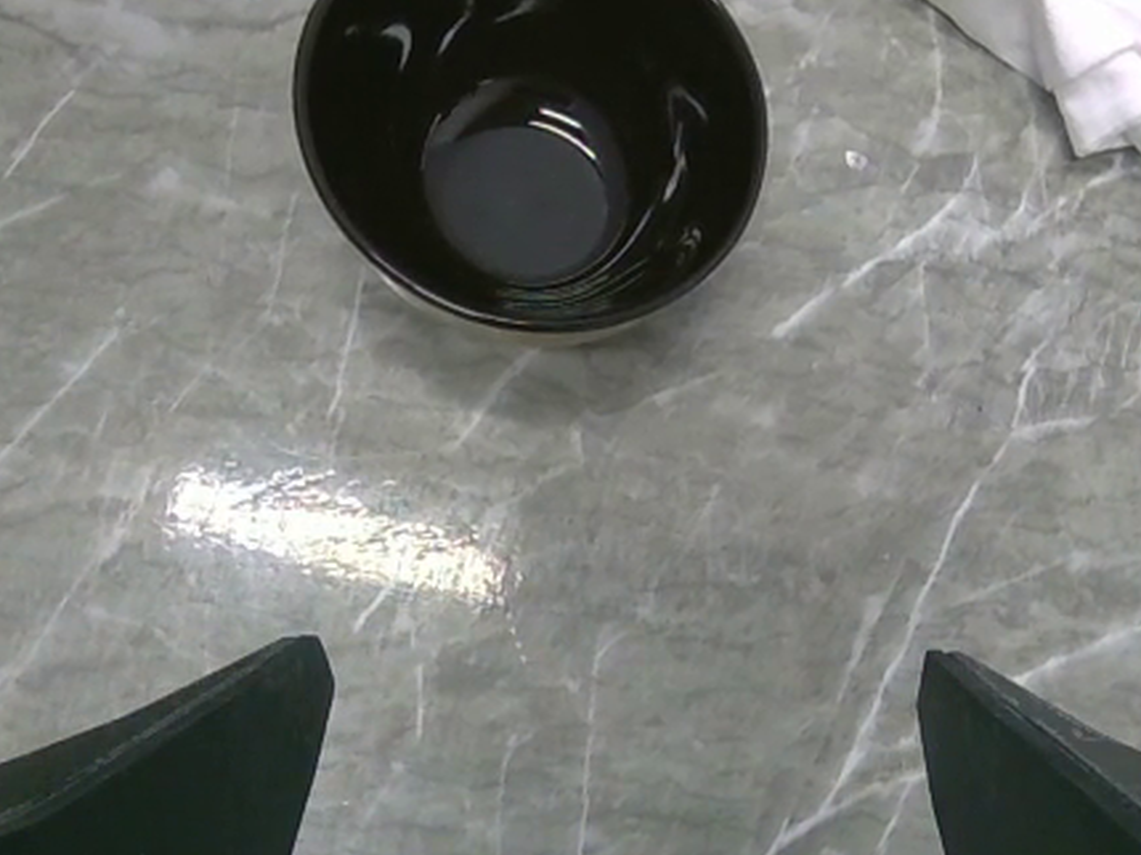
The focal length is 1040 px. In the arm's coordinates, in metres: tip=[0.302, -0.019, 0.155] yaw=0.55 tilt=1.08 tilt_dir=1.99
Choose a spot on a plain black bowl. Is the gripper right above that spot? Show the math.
Plain black bowl: at (534, 102)
Going straight down, the gripper lands at: (524, 701)
Gap right in the image ≈ -0.005 m
Gap up in the image ≈ 0.167 m
Image right, in the arm's axes = (cos(yaw), sin(yaw)) = (cos(0.55), sin(0.55)) = (0.853, 0.523)
Image up, in the arm's axes = (-sin(yaw), cos(yaw)) = (-0.523, 0.853)
Move = gap right · image right + gap up · image up = -0.005 · (0.853, 0.523) + 0.167 · (-0.523, 0.853) = (-0.092, 0.140) m
Target = tip + move = (0.302, -0.019) + (-0.092, 0.140) = (0.210, 0.121) m
Distance to move = √((-0.092)² + 0.140²) = 0.168 m
Lined up (within 0.02 m)? 0.168 ≥ 0.02, so no
